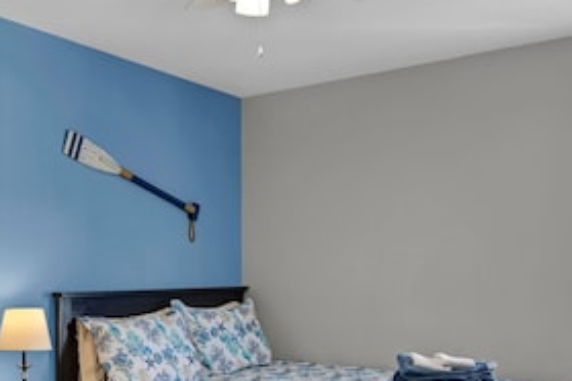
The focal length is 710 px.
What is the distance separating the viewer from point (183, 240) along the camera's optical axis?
4524 millimetres

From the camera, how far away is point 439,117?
174 inches

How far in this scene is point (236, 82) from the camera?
480 cm

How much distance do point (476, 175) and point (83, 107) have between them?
226 cm

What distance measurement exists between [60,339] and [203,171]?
166 centimetres

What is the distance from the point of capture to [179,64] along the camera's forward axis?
4318 millimetres

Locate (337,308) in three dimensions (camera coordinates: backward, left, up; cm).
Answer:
(-466, -32, -77)

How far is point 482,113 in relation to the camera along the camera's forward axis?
4300 mm

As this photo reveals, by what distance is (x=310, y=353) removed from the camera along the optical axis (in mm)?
4746

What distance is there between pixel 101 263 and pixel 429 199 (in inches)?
77.8

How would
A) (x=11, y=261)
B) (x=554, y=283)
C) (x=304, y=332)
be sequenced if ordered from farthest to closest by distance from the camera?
(x=304, y=332), (x=554, y=283), (x=11, y=261)

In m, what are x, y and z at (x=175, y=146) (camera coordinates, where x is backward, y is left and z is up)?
(-4.52, 0.71, 0.28)

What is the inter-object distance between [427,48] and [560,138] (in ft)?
2.82

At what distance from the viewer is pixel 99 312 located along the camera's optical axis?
12.3 ft

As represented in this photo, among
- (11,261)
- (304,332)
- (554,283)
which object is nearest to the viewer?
(11,261)

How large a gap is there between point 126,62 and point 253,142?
1.25 meters

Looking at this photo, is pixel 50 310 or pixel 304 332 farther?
pixel 304 332

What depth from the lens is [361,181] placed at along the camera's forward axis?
15.3ft

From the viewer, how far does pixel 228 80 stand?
15.6 feet

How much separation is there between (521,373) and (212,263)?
2.00 meters

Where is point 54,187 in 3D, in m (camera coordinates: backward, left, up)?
(-3.62, 1.21, 0.02)

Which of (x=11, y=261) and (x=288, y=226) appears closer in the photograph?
(x=11, y=261)
